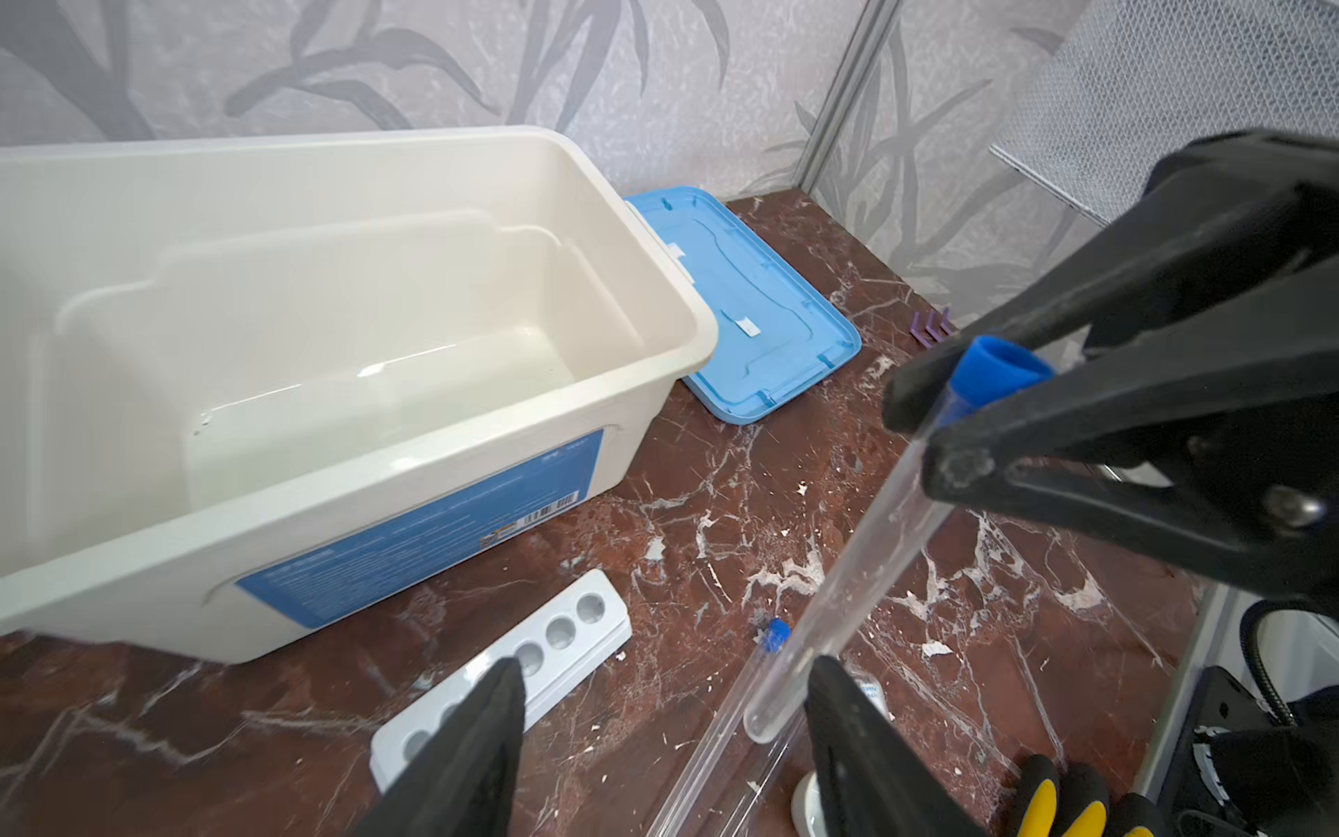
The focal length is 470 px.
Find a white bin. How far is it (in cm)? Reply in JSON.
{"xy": [318, 335], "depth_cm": 35.8}
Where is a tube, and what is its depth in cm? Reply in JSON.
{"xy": [997, 370], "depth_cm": 9.3}
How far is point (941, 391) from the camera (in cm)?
10.4
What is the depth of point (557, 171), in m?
0.361
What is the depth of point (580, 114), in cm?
52.8
